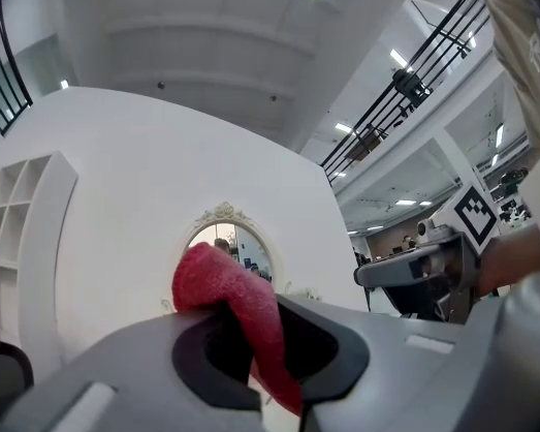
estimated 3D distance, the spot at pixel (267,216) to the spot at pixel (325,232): 47.0cm
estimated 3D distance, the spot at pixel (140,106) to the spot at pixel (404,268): 194.8cm
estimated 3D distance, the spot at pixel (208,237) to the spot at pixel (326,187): 110.3cm
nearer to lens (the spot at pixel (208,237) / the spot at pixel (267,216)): the spot at pixel (208,237)
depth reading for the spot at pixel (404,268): 13.9cm
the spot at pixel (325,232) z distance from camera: 112.8cm
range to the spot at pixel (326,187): 138.3cm
